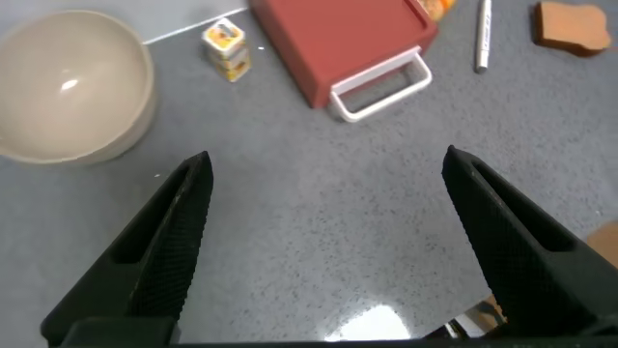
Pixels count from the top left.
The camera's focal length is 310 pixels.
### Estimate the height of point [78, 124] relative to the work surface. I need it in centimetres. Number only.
1.9

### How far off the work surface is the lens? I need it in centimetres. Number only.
42.6

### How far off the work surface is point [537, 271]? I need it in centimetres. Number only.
35.2

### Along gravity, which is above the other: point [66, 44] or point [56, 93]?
point [66, 44]

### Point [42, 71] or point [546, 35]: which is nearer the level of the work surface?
point [546, 35]

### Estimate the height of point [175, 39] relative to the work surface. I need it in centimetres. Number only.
0.0

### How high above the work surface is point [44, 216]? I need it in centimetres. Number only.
0.0

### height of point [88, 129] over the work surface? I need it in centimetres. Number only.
1.8

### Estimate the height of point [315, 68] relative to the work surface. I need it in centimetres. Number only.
7.8

